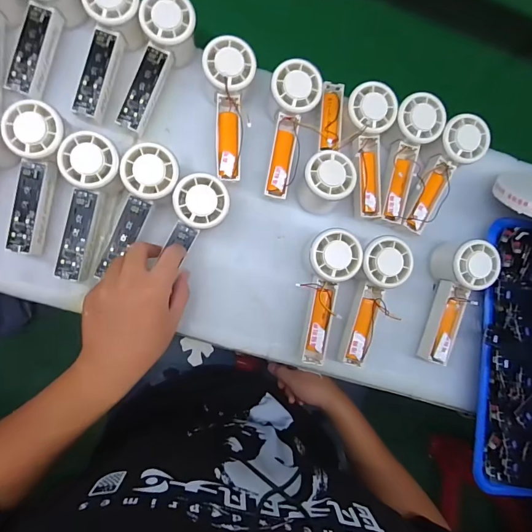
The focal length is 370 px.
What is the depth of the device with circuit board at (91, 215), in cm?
39.4
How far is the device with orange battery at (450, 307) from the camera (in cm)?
44.8
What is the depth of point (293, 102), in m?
0.41
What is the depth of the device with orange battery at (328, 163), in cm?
44.5
